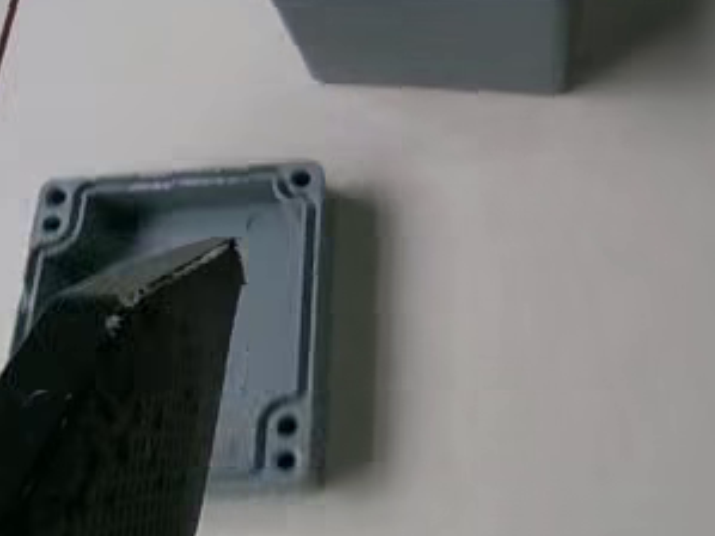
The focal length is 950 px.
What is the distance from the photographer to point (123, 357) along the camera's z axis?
0.246 ft

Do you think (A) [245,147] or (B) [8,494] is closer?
(B) [8,494]

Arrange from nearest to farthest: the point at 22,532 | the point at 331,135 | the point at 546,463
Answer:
1. the point at 22,532
2. the point at 546,463
3. the point at 331,135

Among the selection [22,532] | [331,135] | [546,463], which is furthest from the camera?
[331,135]

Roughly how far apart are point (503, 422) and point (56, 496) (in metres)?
0.159

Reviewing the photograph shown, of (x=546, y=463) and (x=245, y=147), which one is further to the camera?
(x=245, y=147)

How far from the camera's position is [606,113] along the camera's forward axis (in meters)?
0.234

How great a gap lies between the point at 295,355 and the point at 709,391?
93 millimetres

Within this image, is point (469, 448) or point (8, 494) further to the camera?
point (469, 448)

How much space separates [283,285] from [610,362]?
78 mm

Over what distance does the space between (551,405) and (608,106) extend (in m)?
0.078

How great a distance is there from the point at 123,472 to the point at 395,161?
176mm

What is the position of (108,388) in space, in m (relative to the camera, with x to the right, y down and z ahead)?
(-0.018, 0.009, 0.072)

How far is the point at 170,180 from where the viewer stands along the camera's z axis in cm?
23.5

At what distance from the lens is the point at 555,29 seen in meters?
0.209

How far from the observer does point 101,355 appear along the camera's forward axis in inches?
2.85

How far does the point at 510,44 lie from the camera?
0.218 metres

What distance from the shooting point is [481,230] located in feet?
0.758

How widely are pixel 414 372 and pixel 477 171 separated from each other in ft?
0.175

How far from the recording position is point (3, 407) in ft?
0.226

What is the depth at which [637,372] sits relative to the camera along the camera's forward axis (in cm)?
21.1

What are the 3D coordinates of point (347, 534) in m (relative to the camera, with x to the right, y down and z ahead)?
(-0.001, 0.058, 0.212)

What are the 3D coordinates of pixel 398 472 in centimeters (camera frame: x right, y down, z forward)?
(1.0, 4.5, 21.5)
